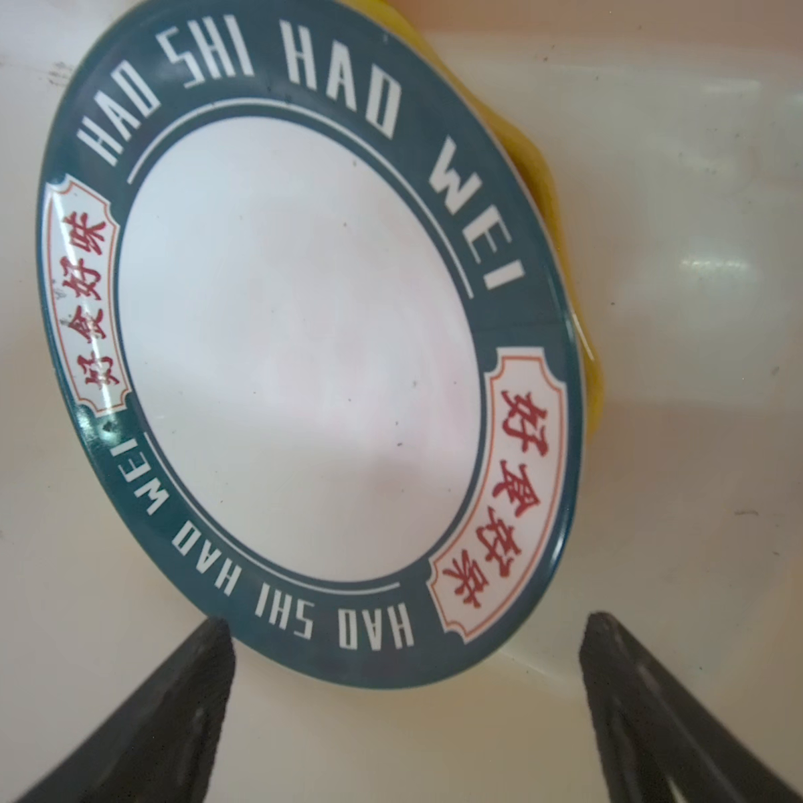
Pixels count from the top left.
For pointing at the lettered plate at (312,332), the required shift in the wrist image is up.
In the gripper's forward direction, the gap from the tips to the lettered plate at (312,332) measures 0.063 metres.
Relative to my fingers, the lettered plate at (312,332) is on my left.
